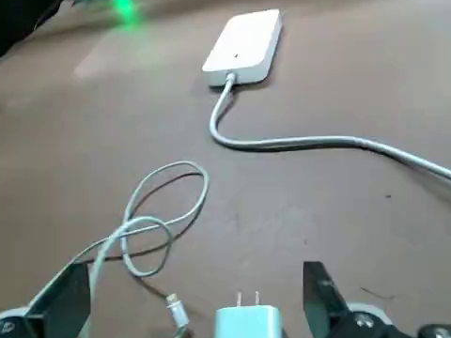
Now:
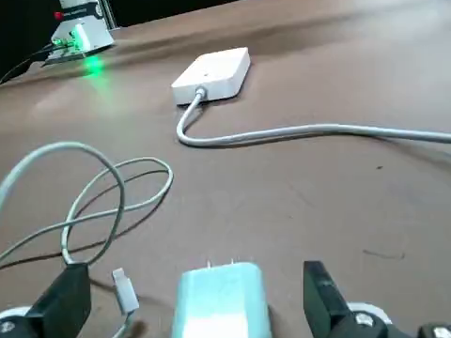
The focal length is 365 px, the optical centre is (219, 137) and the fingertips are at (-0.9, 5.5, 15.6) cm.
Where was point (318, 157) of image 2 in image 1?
[337, 175]
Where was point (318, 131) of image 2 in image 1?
[340, 142]
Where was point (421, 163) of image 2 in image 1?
[427, 196]
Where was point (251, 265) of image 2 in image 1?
[271, 307]
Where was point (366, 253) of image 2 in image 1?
[364, 289]
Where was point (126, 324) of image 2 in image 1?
[179, 334]
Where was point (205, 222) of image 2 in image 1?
[236, 242]
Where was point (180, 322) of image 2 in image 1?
out of view
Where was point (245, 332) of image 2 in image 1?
out of view
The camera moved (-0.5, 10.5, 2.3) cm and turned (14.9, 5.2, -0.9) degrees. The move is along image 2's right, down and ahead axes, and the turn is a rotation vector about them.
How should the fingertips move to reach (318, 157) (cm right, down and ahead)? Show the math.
In image 1: (337, 175)
Lens distortion: small
With the camera's turn undone = (337, 175) rotated by (-14.9, -5.2, 0.9) degrees = (306, 275)
Shift in y = 275 − 157 = 118 px
Pixels from centre = 275 − 137 = 138 px
Depth = (focal length × move down − pixels from centre × move ahead) ÷ shift = (365 × 10.5 − 138 × 2.3) ÷ 118 = (3832.5 − 317.4) ÷ 118 = 3515.1 ÷ 118 = 29.8 cm
Right of the camera = (x − centre x) × depth ÷ focal length = (318 − 219) × 29.8 ÷ 365 = 8.1 cm
Down from the camera = (y − centre y) × depth ÷ focal length = (157 − 137) × 29.8 ÷ 365 = 1.6 cm
From the fingertips = (right, down, depth) − fingertips = (8.1, 1.6, 29.8) − (-0.9, 5.5, 15.6) = (9.0, -3.9, 14.2) cm
Would closing now pinch that exact spot? no
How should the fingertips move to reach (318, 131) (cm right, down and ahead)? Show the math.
In image 1: (340, 142)
Lens distortion: small
With the camera's turn undone = (340, 142) rotated by (-14.9, -5.2, 0.9) degrees = (307, 240)
Shift in y = 240 − 131 = 109 px
Pixels from centre = 240 − 137 = 103 px
Depth = (focal length × move down − pixels from centre × move ahead) ÷ shift = (365 × 10.5 − 103 × 2.3) ÷ 109 = (3832.5 − 236.9) ÷ 109 = 3595.6 ÷ 109 = 33.0 cm
Right of the camera = (x − centre x) × depth ÷ focal length = (318 − 219) × 33.0 ÷ 365 = 9.0 cm
Down from the camera = (y − centre y) × depth ÷ focal length = (131 − 137) × 33.0 ÷ 365 = -0.5 cm
From the fingertips = (right, down, depth) − fingertips = (9.0, -0.5, 33.0) − (-0.9, 5.5, 15.6) = (9.9, -6.0, 17.4) cm
Would closing now pinch that exact spot? no
